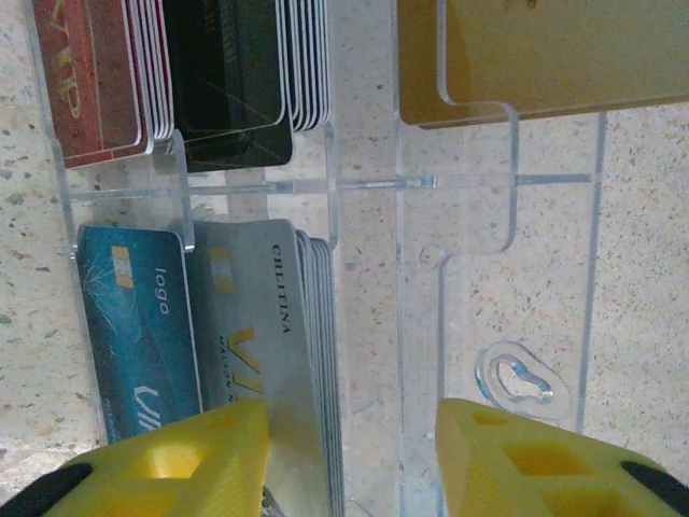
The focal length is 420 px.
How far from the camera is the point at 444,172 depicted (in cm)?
18.4

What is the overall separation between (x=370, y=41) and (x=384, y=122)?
30mm

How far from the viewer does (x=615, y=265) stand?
10.02 inches

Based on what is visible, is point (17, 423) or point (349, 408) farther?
point (349, 408)

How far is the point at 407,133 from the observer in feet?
0.57

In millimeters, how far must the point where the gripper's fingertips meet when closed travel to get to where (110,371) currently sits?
66

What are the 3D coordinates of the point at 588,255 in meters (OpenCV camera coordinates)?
(0.140, -0.004, 0.241)

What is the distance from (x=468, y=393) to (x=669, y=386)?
202 millimetres

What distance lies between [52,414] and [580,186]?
257mm

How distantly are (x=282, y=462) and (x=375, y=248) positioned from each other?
0.332ft

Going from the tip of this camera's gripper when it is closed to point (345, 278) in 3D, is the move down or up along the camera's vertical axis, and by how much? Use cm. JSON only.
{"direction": "up", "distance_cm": 2.8}

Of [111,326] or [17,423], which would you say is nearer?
[111,326]

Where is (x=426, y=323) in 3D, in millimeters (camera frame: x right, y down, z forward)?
(37, 28, 193)

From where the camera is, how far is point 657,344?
292mm

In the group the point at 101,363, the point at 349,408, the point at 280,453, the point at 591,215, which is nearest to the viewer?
the point at 280,453

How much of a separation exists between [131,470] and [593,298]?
26.0 cm

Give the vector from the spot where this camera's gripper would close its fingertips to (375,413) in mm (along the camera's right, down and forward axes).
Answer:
(12, 33, 96)

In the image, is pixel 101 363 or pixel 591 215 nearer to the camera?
pixel 101 363

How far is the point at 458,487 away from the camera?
0.253ft

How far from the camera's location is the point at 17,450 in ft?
0.42

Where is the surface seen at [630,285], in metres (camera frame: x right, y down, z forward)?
(0.181, 0.015, 0.266)

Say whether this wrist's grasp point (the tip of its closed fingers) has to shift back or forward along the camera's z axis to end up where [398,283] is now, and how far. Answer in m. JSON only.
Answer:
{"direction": "forward", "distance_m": 0.090}

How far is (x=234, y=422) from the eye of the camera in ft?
0.26

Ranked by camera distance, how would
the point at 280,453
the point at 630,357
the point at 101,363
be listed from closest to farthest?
the point at 280,453
the point at 101,363
the point at 630,357

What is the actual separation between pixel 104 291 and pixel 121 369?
0.02m

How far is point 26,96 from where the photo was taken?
11.6cm

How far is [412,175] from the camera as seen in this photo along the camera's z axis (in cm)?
17.7
